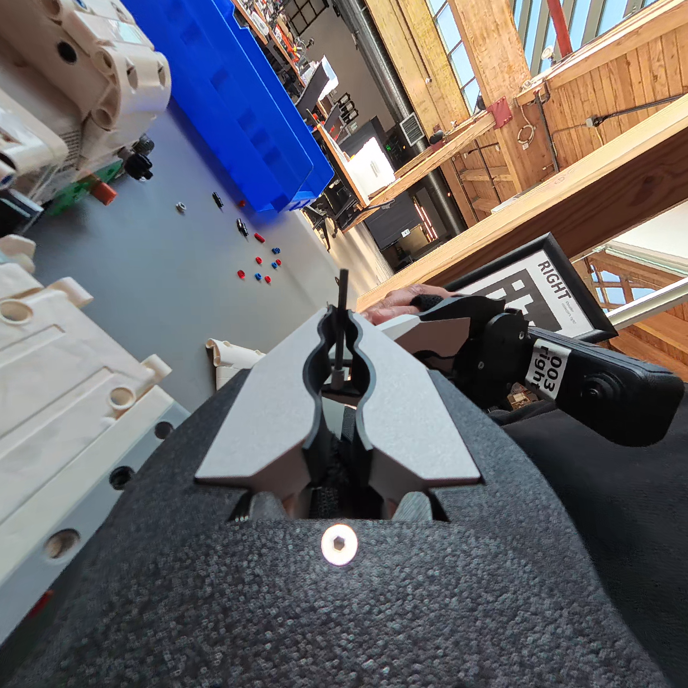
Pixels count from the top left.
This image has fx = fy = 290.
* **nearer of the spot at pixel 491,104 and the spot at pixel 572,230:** spot at pixel 572,230
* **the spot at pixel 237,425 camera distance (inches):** 3
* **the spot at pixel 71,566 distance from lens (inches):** 4
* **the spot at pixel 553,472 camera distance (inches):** 8
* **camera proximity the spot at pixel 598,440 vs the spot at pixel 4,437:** spot at pixel 4,437
